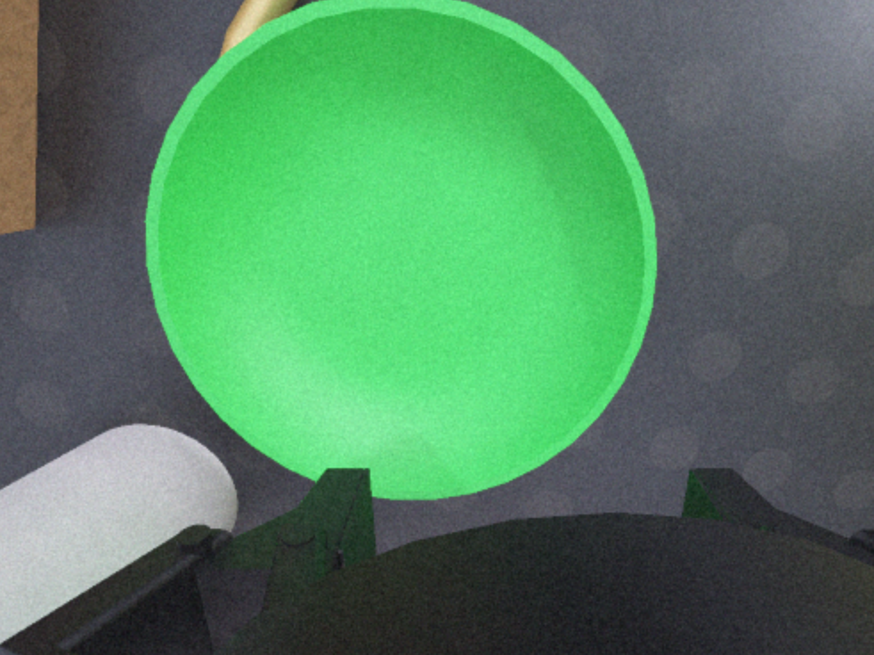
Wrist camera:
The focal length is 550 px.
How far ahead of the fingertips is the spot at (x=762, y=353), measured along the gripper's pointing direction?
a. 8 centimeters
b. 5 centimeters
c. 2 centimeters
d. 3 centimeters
a
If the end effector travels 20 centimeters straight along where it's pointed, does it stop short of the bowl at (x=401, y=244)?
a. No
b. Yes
a
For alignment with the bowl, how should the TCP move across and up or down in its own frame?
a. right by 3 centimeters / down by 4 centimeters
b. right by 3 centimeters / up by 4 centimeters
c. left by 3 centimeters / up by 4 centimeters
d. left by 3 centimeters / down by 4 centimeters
c
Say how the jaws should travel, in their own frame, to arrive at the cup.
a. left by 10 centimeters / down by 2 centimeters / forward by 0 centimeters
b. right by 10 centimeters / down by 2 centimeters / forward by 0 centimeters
a
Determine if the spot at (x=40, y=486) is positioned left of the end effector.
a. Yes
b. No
a
